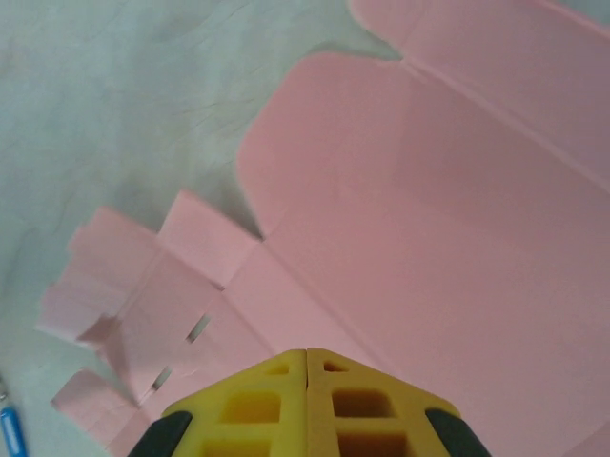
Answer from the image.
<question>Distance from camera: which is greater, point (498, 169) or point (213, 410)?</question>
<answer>point (498, 169)</answer>
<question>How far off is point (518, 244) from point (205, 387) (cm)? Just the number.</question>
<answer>17.2</answer>
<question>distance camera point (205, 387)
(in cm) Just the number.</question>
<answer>20.8</answer>
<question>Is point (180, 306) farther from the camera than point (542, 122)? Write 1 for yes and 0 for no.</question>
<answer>1</answer>
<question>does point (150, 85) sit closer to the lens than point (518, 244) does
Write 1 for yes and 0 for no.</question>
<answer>0</answer>
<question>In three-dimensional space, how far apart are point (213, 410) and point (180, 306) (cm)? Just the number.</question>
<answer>16.0</answer>
